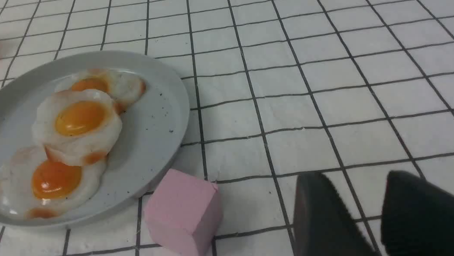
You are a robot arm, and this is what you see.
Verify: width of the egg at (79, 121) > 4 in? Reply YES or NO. NO.
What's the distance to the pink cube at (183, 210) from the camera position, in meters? 0.227 m or so.
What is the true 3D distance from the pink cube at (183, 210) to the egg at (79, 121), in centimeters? approx 13.0 cm
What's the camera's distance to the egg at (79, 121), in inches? Depth: 12.3 in.
